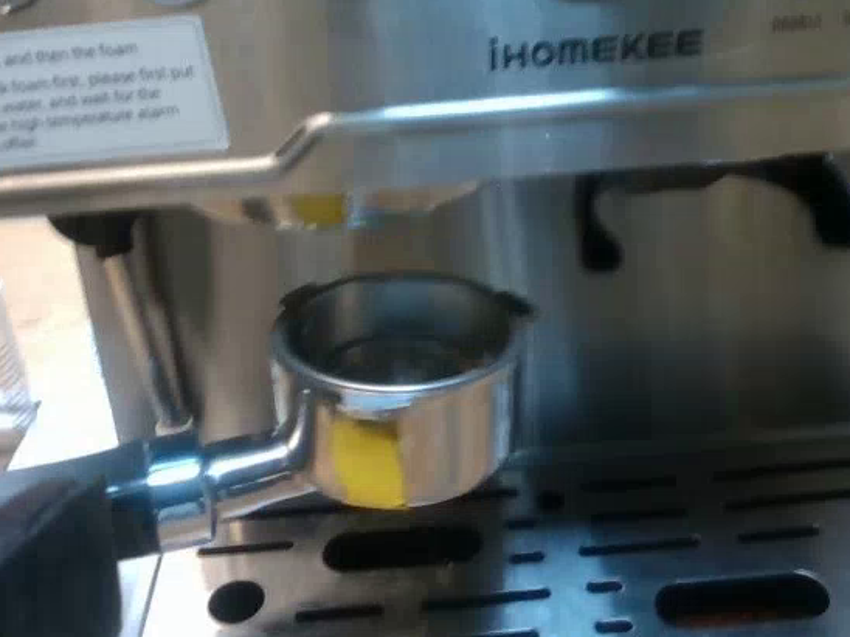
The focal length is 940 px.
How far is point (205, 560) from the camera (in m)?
0.33
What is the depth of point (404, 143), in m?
0.18
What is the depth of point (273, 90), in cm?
17.5
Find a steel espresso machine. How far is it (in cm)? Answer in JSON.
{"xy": [515, 250], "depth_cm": 32.5}
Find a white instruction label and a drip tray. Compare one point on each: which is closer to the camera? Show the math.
White instruction label: pixel (92, 92), depth ≈ 17.3 cm
Drip tray: pixel (726, 552), depth ≈ 32.3 cm
Compare the depths: 17.3 < 32.3
Closer: white instruction label
